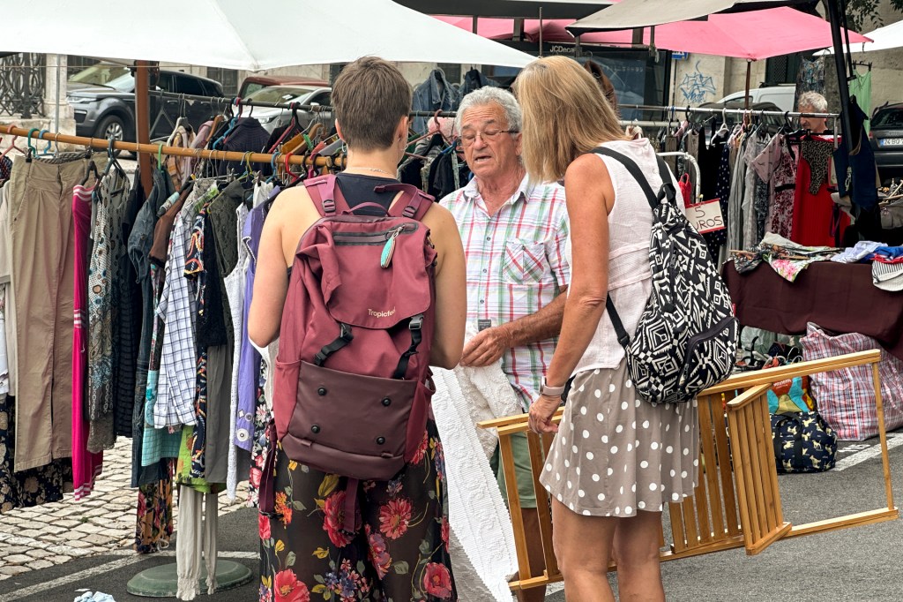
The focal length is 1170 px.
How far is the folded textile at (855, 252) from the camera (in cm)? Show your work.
Edge pixels: (830, 260), (887, 245)
Real size ≈ 35.7 cm
Apparent size = √((887 - 830)² + (260 - 245)²) = 59 px
Distance from the camera = focal length × real size / apparent size = 1170 × 35.7 / 59 = 707.9 cm
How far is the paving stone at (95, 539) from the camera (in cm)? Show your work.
Edge pixels: (86, 533), (112, 541)
Real size ≈ 13.1 cm
Apparent size = √((112 - 86)² + (541 - 533)²) = 27 px
Distance from the camera = focal length × real size / apparent size = 1170 × 13.1 / 27 = 567.7 cm
